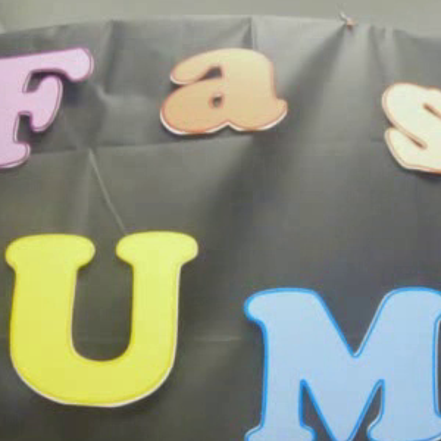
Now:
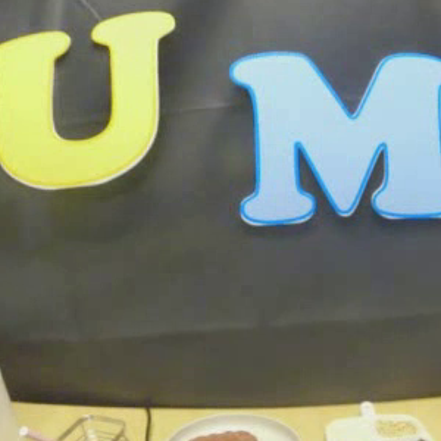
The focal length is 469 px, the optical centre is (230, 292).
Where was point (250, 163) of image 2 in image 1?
[258, 397]
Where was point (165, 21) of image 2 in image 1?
[188, 245]
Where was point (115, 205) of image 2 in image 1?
[125, 423]
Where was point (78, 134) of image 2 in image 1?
[96, 354]
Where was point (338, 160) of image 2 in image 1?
[339, 396]
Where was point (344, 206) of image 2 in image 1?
[342, 438]
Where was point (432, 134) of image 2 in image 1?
[426, 368]
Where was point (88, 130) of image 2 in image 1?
[106, 351]
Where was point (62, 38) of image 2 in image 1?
[86, 246]
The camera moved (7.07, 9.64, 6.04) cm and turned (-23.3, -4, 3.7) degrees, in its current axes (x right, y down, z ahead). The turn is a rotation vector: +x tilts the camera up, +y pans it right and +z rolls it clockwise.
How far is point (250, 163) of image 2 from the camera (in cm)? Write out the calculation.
Match in image 1: (258, 397)
Lens distortion: too large to triangulate
Estimated depth ~ 68.5 cm
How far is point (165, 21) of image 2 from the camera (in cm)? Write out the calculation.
Match in image 1: (188, 245)
Lens distortion: too large to triangulate
Estimated depth ~ 64.5 cm
